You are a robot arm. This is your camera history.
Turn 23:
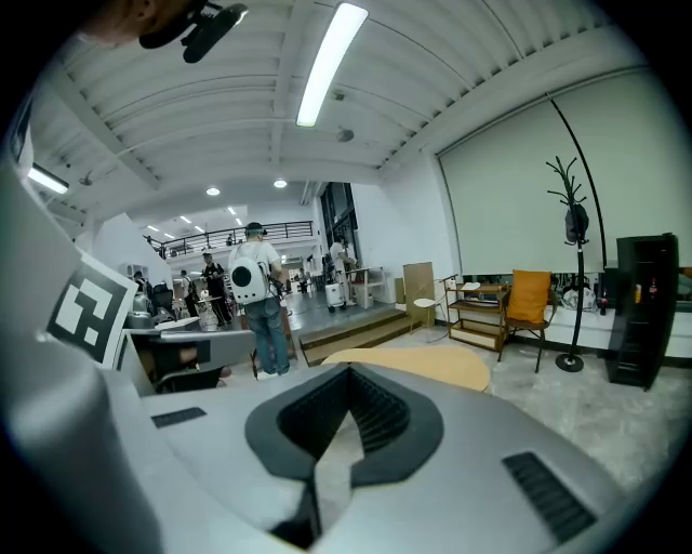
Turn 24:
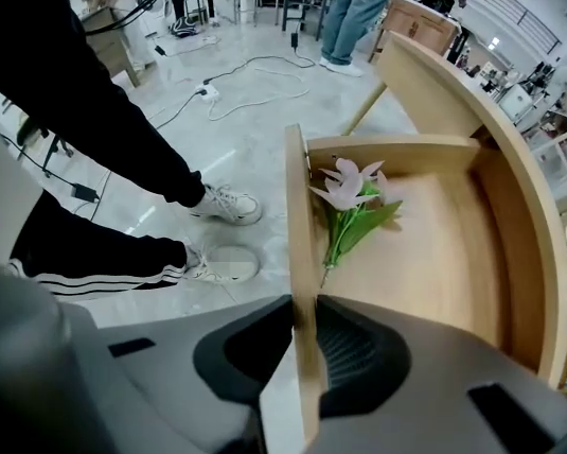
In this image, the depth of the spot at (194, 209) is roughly 43 centimeters.
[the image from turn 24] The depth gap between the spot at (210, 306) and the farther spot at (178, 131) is 19 centimeters.
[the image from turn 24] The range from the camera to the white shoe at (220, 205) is 42 centimeters.
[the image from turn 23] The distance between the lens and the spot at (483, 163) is 143 centimeters.
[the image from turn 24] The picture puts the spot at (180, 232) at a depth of 49 centimeters.
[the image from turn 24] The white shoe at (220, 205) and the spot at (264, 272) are 22 centimeters apart.
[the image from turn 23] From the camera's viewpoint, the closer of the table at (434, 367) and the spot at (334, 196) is the table at (434, 367).
